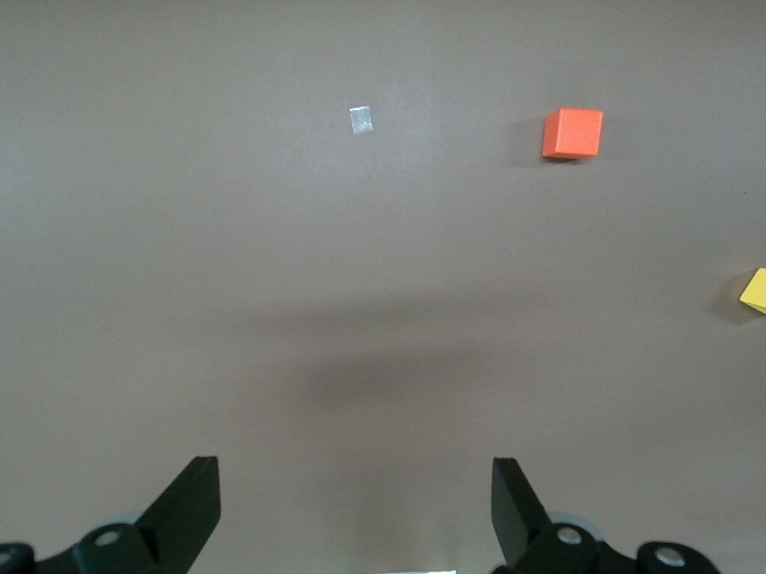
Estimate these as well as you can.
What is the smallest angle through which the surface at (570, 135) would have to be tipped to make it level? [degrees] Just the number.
1

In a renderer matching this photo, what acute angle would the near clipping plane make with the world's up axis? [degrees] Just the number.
79

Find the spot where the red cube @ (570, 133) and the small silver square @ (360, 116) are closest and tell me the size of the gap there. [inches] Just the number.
7.9

